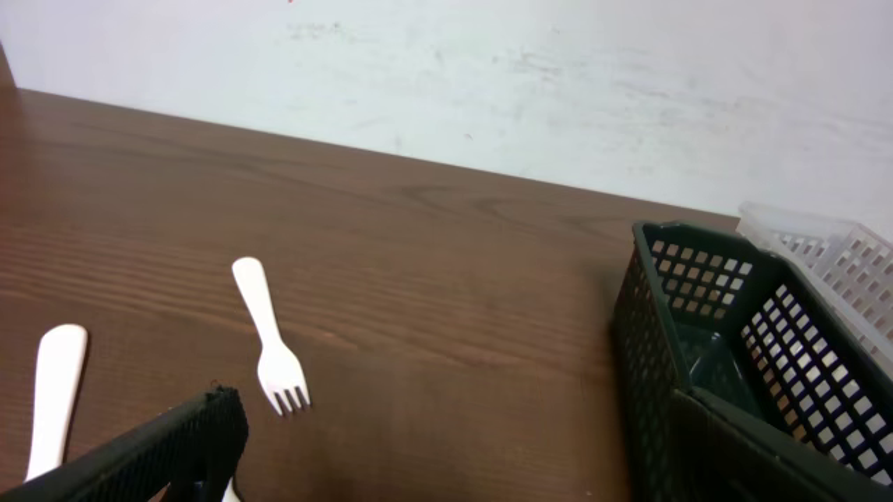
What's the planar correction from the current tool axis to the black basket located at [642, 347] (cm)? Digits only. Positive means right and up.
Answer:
12.0, -10.5
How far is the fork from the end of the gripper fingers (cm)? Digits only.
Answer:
24.8
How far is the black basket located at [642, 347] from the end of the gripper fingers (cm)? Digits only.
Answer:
22.2
